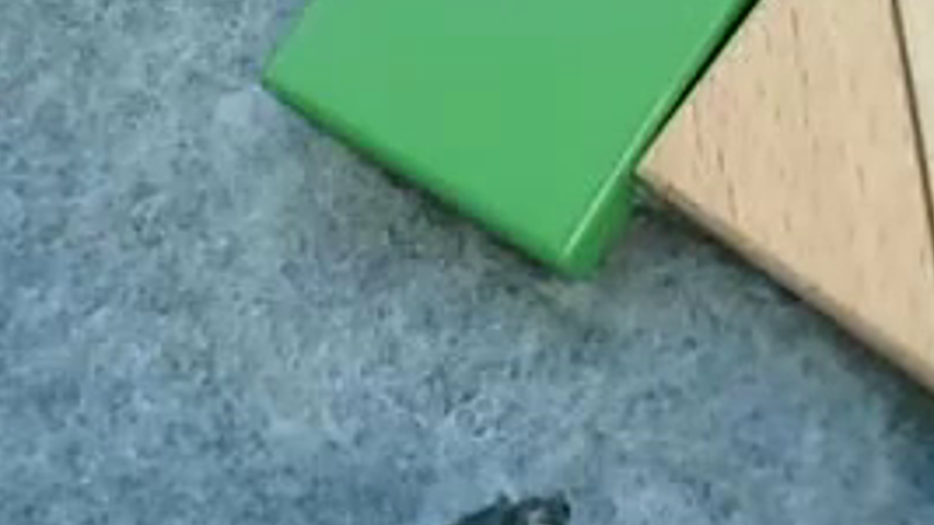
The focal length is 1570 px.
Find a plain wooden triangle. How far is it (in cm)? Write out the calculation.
Location: (785, 155)
Edge pixels: (641, 179), (914, 131)
Size in pixels = √((914 - 641)² + (179 - 131)²) = 277 px
True size ≈ 2.3 cm
Depth = focal length × true size / size in pixels = 1570 × 2.3 / 277 = 13.0 cm
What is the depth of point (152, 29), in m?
0.163
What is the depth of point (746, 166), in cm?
13.4
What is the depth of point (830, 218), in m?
0.132
